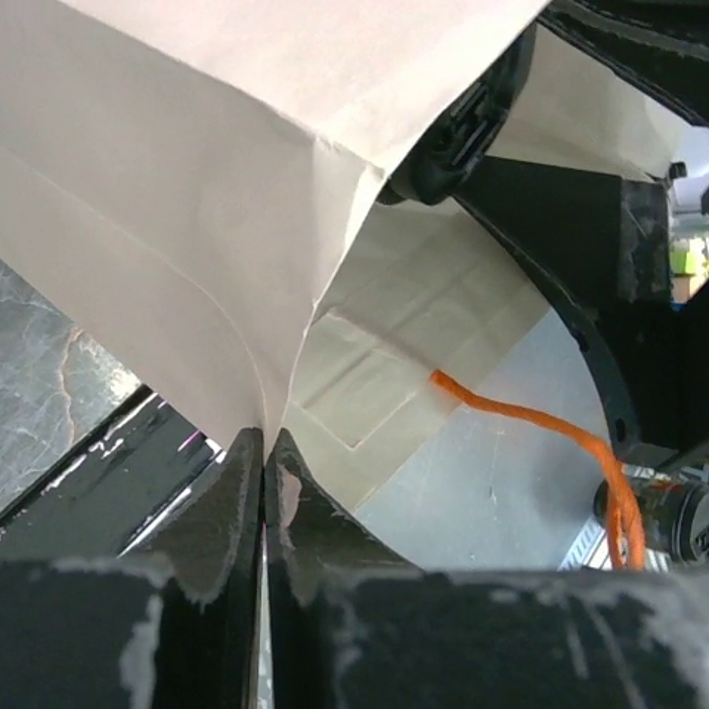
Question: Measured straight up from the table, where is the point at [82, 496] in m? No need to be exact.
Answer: 0.00 m.

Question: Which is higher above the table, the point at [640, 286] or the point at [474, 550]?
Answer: The point at [640, 286].

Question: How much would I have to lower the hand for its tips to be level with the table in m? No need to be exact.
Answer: 0.22 m.

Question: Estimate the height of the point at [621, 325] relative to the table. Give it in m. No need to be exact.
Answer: 0.24 m.

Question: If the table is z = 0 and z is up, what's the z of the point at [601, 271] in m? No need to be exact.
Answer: 0.23 m.

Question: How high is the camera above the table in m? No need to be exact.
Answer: 0.34 m.

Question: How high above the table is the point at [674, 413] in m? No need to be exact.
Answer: 0.26 m.

